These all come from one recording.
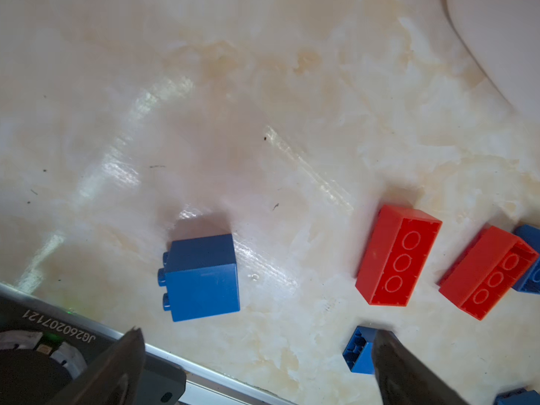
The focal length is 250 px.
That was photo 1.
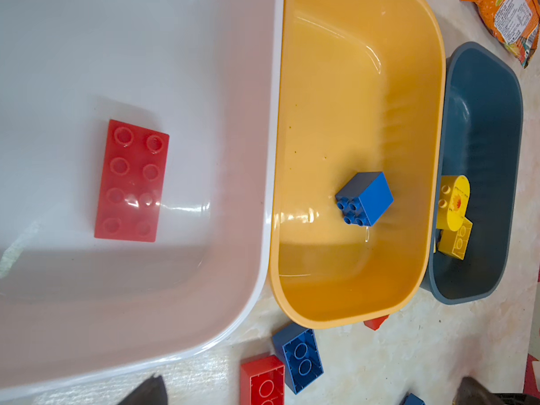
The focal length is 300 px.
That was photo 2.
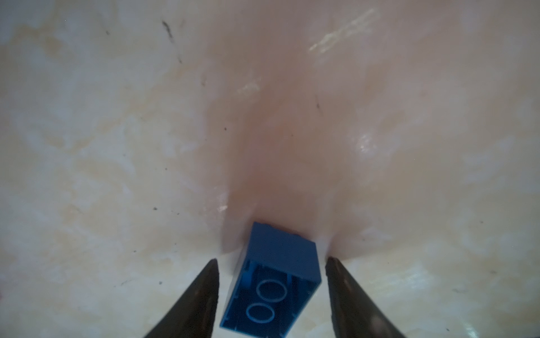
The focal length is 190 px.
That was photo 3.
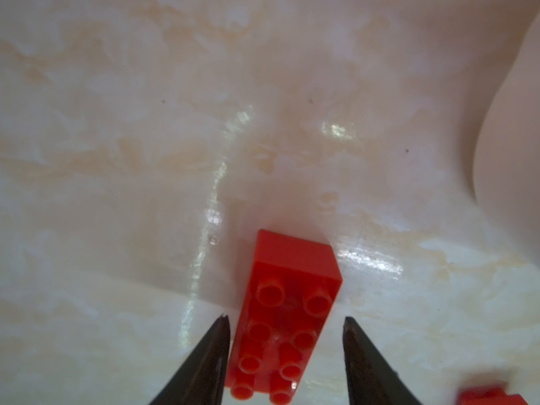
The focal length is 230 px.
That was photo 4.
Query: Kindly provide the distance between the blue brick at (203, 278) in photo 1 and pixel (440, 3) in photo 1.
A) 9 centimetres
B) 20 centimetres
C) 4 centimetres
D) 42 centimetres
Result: B
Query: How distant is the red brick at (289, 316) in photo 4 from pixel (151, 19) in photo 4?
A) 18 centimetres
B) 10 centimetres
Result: B
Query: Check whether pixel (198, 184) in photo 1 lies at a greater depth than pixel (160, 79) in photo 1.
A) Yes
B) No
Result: A
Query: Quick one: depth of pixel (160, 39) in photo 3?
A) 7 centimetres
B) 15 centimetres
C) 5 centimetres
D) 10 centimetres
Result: A
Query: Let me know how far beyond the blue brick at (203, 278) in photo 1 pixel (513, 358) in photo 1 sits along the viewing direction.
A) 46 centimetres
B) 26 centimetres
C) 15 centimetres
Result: C
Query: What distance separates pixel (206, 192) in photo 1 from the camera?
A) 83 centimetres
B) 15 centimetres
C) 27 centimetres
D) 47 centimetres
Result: B
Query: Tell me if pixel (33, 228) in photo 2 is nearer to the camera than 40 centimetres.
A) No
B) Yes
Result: B
